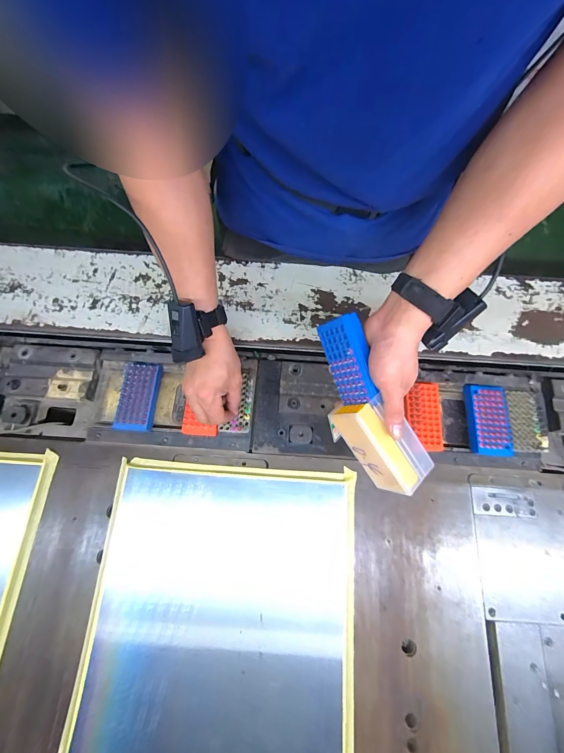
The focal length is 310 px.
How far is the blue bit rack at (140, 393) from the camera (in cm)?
52.1
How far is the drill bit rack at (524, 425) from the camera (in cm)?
52.1
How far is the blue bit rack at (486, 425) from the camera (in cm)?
52.2
